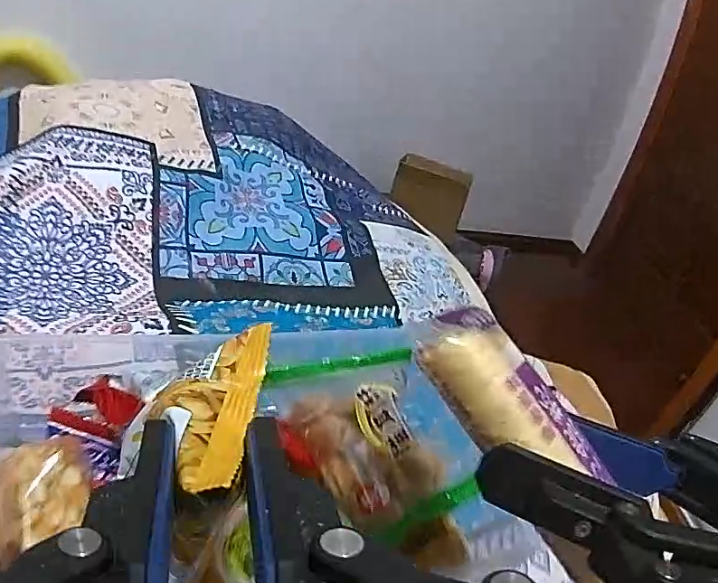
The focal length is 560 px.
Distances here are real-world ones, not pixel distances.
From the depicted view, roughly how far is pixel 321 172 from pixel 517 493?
0.556 m

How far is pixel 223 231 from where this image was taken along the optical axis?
1.654ft

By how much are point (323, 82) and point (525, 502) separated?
144.5cm

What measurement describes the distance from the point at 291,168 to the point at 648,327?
1.821 metres

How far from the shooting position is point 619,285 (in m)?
2.105

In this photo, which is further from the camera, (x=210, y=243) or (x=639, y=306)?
(x=639, y=306)

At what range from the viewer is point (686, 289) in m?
1.823

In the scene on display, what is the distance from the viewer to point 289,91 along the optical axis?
142.0 cm

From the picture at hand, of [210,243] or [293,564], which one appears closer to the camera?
[293,564]

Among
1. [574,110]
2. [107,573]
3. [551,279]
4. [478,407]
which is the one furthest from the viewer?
[551,279]

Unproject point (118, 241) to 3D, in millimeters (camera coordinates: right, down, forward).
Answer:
(-203, -43, 441)

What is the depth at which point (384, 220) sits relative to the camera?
65.4 cm

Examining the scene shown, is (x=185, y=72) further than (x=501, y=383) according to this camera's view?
Yes

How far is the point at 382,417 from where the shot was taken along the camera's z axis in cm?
24.7

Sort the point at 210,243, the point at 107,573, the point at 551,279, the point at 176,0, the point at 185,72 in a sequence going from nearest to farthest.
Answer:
the point at 107,573, the point at 210,243, the point at 176,0, the point at 185,72, the point at 551,279

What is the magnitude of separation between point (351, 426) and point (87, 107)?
1.443 feet

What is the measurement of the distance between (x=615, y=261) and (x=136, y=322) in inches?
84.10

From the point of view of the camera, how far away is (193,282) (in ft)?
1.513

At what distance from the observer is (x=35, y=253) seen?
392 millimetres

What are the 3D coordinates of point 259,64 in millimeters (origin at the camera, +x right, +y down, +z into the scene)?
(-233, -587, 1338)

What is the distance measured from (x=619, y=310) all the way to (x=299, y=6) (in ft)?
5.354

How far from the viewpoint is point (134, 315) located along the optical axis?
0.397 meters

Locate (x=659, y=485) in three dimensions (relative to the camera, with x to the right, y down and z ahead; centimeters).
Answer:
(11.3, 6.7, 17.1)
